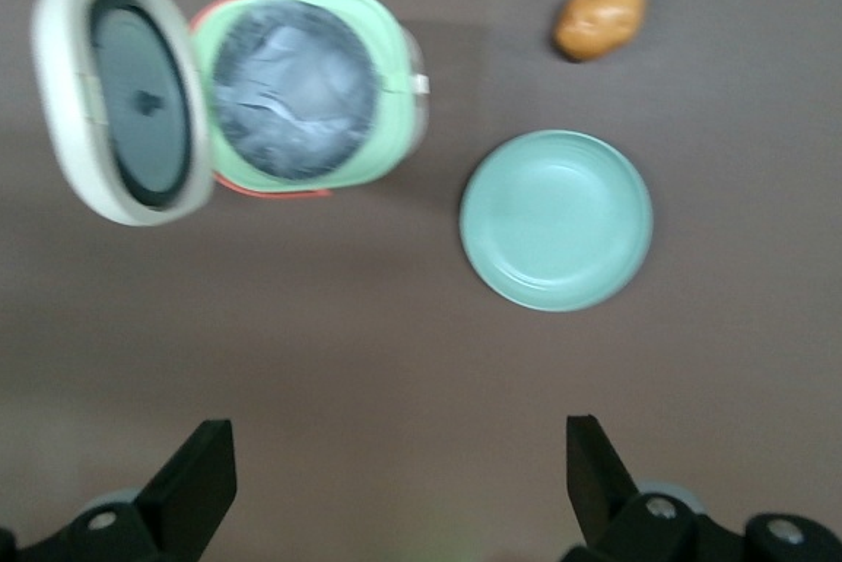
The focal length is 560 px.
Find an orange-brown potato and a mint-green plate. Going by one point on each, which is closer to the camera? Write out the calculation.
Orange-brown potato: pixel (599, 16), depth ≈ 52.9 cm
Mint-green plate: pixel (555, 221), depth ≈ 62.0 cm
Comparison: 52.9 < 62.0
Closer: orange-brown potato
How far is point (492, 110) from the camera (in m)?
0.611
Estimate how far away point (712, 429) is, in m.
0.649
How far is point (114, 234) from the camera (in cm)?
69.3
